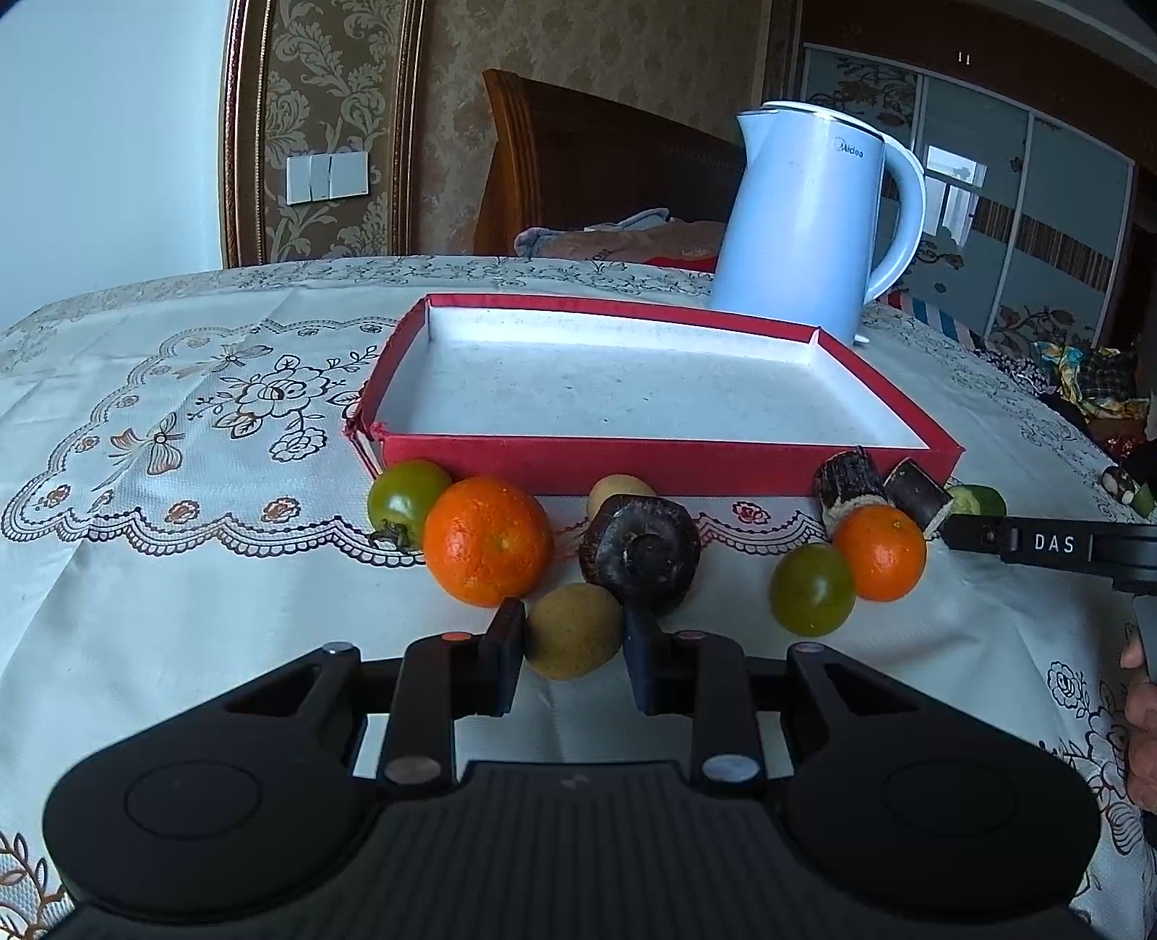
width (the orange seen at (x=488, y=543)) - 1.7in
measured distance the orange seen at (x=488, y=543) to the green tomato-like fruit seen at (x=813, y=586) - 4.5in
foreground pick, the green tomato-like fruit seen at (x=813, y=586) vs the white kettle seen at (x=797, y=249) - the green tomato-like fruit
